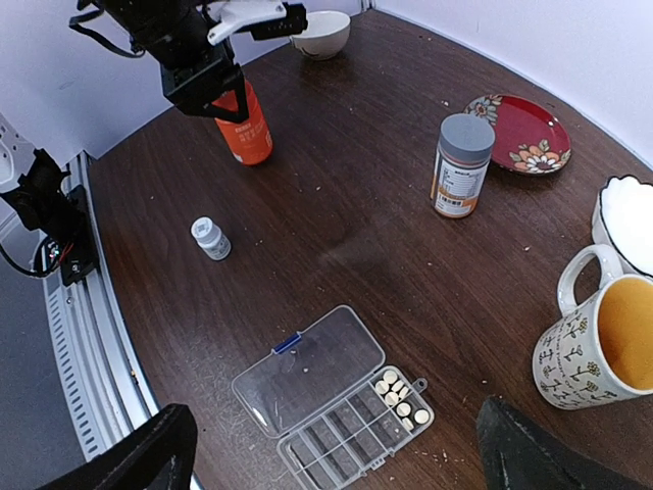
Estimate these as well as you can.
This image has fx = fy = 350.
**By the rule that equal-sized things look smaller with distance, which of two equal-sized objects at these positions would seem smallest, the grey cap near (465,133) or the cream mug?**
the grey cap

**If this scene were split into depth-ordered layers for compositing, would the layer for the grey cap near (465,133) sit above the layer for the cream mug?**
no

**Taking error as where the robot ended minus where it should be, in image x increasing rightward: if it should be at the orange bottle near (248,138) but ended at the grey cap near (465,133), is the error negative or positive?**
positive

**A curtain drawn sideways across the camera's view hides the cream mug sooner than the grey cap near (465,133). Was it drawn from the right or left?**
right

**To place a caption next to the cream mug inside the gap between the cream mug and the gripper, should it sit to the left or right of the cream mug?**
left

